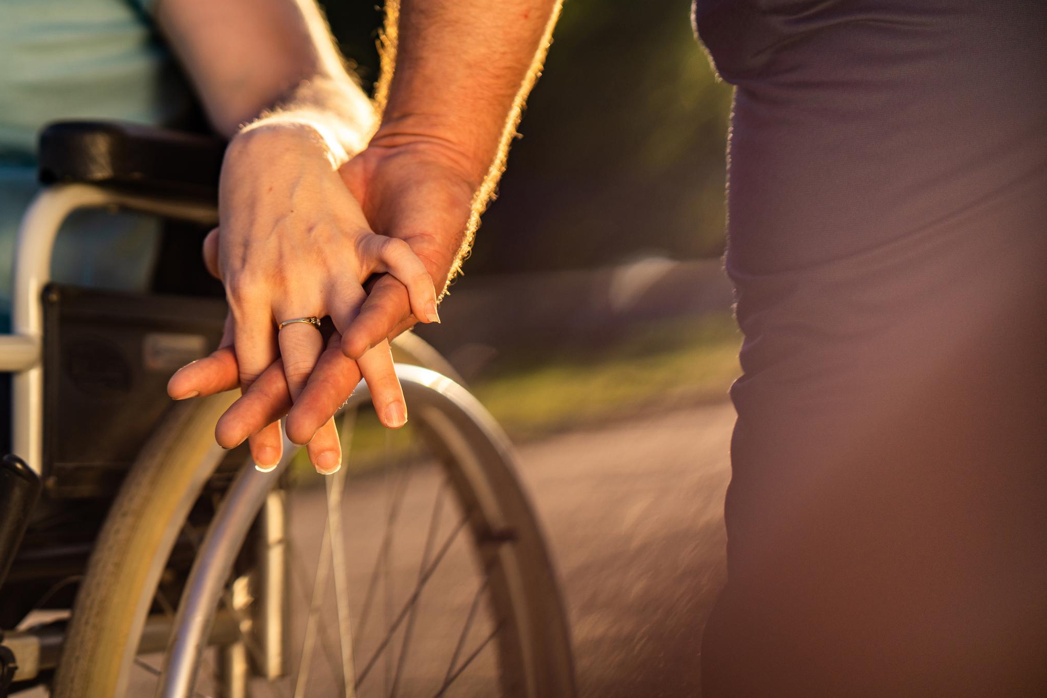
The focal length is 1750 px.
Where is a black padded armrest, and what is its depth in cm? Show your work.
Location: (130, 158)
Edges: (41, 148), (220, 168)
Span in the image = √((220 - 41)² + (168 - 148)²) = 180 px
Physical span ≈ 10.8 cm
Depth = focal length × physical span / span in the image = 1750 × 10.8 / 180 = 105.0 cm
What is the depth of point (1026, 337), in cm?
78.6
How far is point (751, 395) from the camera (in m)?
0.869
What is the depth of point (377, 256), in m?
0.801
